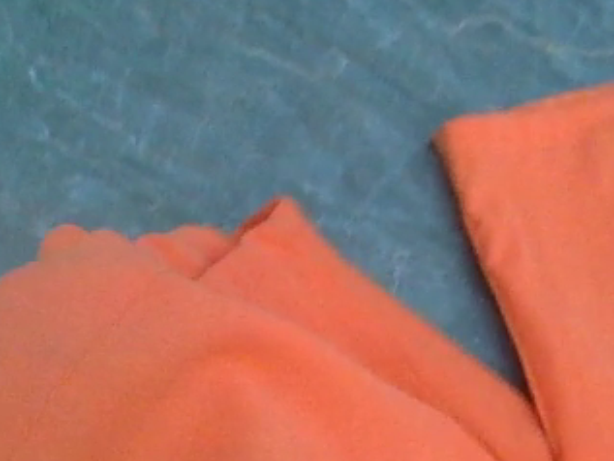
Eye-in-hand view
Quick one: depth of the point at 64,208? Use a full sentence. Along the camera's viewing axis, the point at 64,208 is 34 centimeters out.
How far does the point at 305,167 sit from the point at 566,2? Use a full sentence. The real-world distance between the point at 566,2 and the point at 305,167 is approximately 23 centimeters.
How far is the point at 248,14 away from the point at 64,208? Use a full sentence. Between the point at 248,14 and the point at 64,208, the distance is 15 centimeters.
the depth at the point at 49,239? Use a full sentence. By my estimate, the point at 49,239 is 32 centimeters from the camera.
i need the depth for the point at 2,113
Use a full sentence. Seen from the camera, the point at 2,113 lies at a depth of 34 centimeters.
